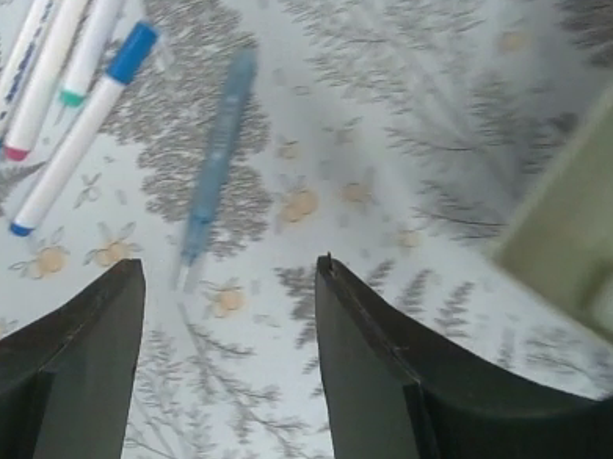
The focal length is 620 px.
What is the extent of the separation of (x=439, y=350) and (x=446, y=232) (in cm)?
20.6

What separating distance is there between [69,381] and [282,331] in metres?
0.225

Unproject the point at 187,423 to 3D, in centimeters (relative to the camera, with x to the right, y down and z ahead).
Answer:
(-6.1, 9.8, 31.3)

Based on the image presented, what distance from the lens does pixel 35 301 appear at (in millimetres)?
307

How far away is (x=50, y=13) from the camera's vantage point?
0.280m

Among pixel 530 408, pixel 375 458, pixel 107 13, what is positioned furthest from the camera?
pixel 107 13

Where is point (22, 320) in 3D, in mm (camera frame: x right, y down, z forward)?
(-148, 48, 309)

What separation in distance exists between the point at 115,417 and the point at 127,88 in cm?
21.0

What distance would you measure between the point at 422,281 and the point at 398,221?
0.030 m

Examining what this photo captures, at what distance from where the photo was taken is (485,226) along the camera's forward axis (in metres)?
0.293

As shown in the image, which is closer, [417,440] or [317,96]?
[417,440]

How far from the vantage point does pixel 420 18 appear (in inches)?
11.03

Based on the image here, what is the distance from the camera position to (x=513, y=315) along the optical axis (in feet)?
0.979

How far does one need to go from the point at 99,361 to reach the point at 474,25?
24.0cm

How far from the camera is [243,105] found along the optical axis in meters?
0.288

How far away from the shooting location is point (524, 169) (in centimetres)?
28.9

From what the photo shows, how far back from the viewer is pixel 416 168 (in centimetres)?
29.0

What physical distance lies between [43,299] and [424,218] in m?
0.194

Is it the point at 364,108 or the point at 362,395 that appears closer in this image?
the point at 362,395

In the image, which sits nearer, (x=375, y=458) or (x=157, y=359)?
(x=375, y=458)

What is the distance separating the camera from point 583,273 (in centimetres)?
29.3

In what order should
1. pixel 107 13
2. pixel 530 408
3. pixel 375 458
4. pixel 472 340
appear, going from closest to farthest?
pixel 530 408 < pixel 375 458 < pixel 107 13 < pixel 472 340

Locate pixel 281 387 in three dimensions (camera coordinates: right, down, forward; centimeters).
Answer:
(-1.3, 7.7, 30.8)
